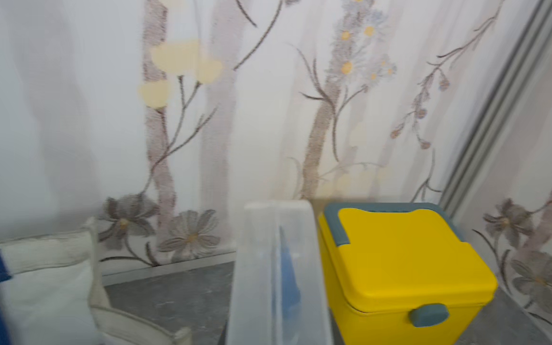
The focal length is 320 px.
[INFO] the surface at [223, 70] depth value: 41 centimetres
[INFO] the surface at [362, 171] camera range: 62 centimetres
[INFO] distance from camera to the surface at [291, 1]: 40 centimetres
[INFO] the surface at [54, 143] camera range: 39 centimetres
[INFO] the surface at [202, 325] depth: 46 centimetres
